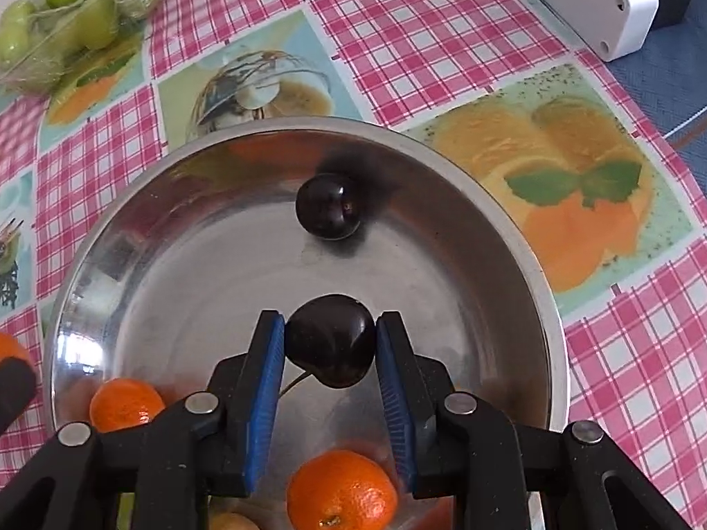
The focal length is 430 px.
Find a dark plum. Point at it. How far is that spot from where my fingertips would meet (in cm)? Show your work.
Where the fingertips would meet: at (328, 328), depth ≈ 12.9 cm
Dark plum: at (330, 333), depth ≈ 11.5 cm
Ahead = object depth − fingertip depth = 11.5 − 12.9 = -1.4 cm
Right of the fingertips ≈ 0.0 cm
Down from the fingertips ≈ -0.2 cm
Straight-line distance = √(ahead² + right² + down²) = √((-1.4)² + 0.0² + (-0.2)²) = 1.4 cm
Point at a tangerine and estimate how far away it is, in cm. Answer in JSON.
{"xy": [342, 499], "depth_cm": 12.0}
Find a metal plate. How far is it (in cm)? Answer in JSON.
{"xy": [203, 246], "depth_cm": 21.1}
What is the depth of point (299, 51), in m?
0.251
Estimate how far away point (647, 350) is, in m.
0.134
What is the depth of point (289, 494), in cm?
13.0
